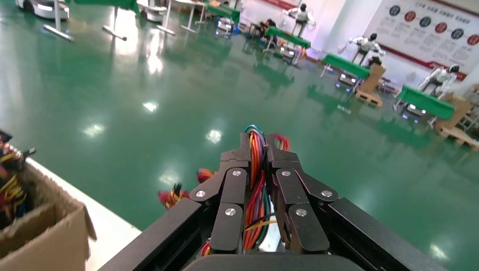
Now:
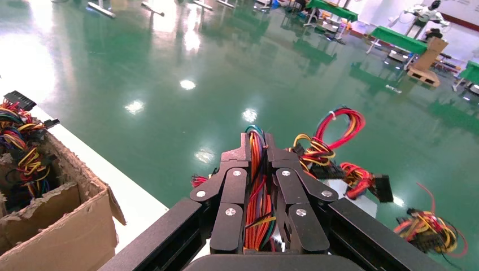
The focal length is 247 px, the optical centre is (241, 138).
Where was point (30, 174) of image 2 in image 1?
[10, 199]
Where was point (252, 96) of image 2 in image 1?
[216, 118]
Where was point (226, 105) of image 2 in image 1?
[190, 127]
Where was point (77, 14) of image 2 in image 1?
[30, 36]
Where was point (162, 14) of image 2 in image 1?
[125, 38]
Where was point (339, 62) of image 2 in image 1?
[297, 85]
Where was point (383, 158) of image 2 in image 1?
[337, 172]
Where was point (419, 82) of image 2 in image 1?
[366, 103]
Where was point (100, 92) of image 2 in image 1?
[58, 117]
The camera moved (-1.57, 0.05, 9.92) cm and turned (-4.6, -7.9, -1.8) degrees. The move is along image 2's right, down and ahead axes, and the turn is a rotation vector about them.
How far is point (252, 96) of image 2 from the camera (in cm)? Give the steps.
In image 1: (216, 118)
Lens distortion: small
Without the rotation = (216, 118) rotated by (4.6, 7.9, 1.8) degrees = (251, 98)
Shift in y = 98 - 96 = 2 px, too small to triangulate
Depth by eye ≈ 255.8 cm
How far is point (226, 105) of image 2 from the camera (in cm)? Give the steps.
In image 1: (190, 127)
Lens distortion: small
Without the rotation = (190, 127) rotated by (4.6, 7.9, 1.8) degrees = (225, 106)
Shift in x = 225 - 226 = -1 px, too small to triangulate
Depth by eye ≈ 231.4 cm
